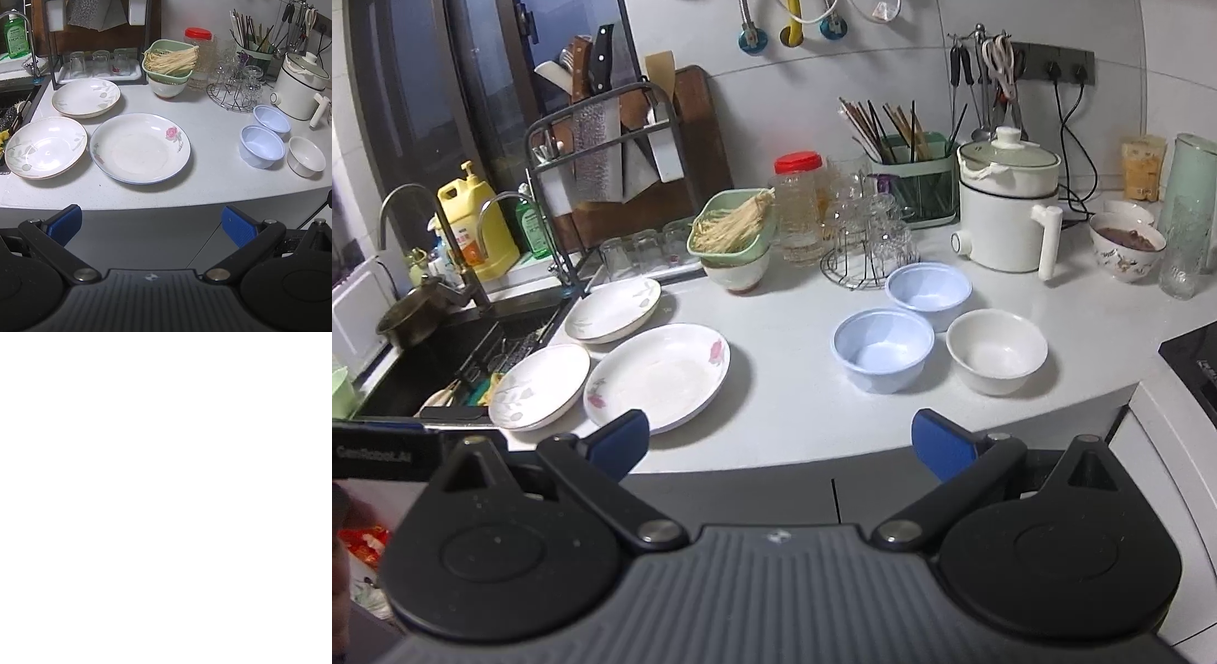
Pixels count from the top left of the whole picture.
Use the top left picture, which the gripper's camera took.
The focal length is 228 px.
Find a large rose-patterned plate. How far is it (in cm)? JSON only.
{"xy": [140, 148], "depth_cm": 48.6}
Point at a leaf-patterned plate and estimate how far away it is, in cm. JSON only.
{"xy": [46, 147], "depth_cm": 47.0}
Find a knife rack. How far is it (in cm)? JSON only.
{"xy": [95, 19], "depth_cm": 52.4}
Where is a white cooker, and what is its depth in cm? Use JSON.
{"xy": [301, 89], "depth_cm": 57.5}
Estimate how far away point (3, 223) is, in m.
0.381
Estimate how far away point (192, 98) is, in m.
0.656
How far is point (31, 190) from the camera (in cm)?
39.1
